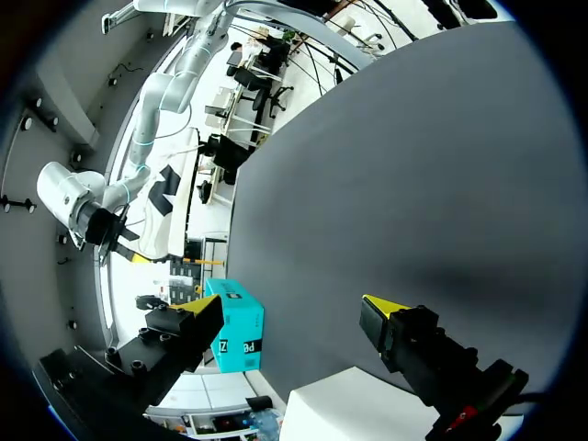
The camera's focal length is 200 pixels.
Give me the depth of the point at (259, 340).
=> about 0.61 m
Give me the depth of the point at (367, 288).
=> about 0.30 m
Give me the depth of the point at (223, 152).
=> about 2.29 m
